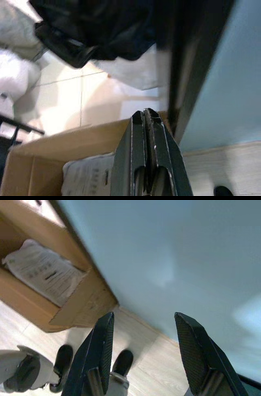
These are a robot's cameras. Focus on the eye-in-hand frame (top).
Of the spot at (67, 23) and the spot at (85, 110), the camera is closer to the spot at (67, 23).
The image puts the spot at (49, 115) at a depth of 36.9 in.
The camera is separated from the spot at (177, 175) by 2.5 in.
The distance between the lens and the spot at (33, 63) is 40.4 in.
The spot at (75, 170) and the spot at (39, 168) differ in depth, and the closer of them is the spot at (39, 168).
The distance of the spot at (75, 170) from the spot at (85, 110) is about 13.4 in.
